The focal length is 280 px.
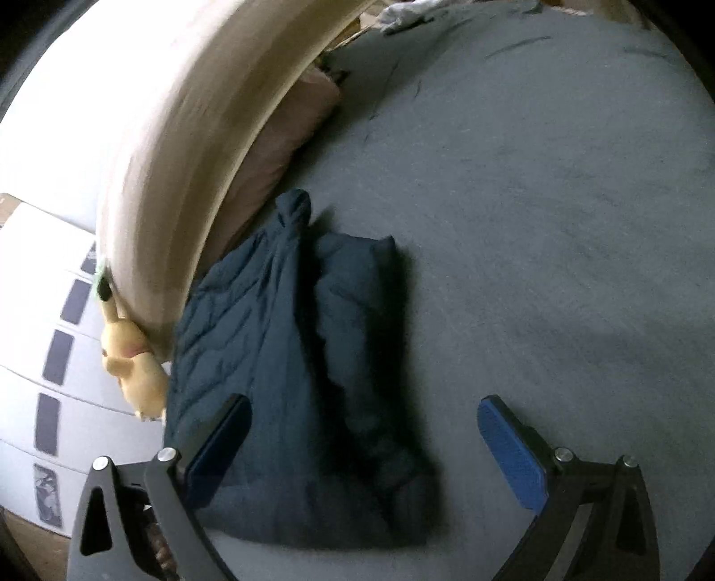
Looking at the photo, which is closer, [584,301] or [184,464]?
[184,464]

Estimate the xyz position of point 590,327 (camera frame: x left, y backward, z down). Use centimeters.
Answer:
(-10.1, -9.0, 0.6)

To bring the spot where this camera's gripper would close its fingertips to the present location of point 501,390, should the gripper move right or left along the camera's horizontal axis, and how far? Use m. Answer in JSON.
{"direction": "right", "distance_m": 0.064}

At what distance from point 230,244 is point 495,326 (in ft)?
1.719

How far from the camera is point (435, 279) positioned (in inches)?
6.21

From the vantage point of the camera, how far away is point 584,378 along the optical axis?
8.6cm

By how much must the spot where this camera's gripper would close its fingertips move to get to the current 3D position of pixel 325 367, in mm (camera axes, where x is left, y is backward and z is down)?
(22, -27, -5)

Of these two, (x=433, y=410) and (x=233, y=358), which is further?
(x=233, y=358)

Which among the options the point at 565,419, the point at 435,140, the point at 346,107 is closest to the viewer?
the point at 565,419

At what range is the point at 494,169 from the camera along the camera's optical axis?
147mm

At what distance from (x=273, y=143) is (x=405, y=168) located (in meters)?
0.296

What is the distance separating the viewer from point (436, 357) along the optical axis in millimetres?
142

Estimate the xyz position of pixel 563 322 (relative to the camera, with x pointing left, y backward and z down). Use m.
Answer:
(-0.091, -0.100, 0.004)

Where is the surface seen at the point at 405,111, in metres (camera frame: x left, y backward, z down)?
(-0.047, -0.242, -0.224)

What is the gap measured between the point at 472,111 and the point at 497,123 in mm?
37

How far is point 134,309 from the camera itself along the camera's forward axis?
0.505 m

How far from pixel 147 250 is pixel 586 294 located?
61.4cm

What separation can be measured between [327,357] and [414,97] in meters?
0.298

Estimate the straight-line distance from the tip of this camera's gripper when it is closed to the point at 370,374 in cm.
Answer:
2.3

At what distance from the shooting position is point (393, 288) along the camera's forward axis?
176 mm

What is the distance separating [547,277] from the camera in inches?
4.36

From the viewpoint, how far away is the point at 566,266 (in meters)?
0.104

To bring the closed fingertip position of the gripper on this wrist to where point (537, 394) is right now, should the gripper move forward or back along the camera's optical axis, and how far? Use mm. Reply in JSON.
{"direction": "back", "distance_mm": 29}

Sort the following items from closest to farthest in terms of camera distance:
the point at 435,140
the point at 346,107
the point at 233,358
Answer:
the point at 435,140
the point at 233,358
the point at 346,107

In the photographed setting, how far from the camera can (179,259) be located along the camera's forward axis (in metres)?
0.444

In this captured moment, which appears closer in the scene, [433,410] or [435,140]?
[433,410]

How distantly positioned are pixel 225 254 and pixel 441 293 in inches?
19.91
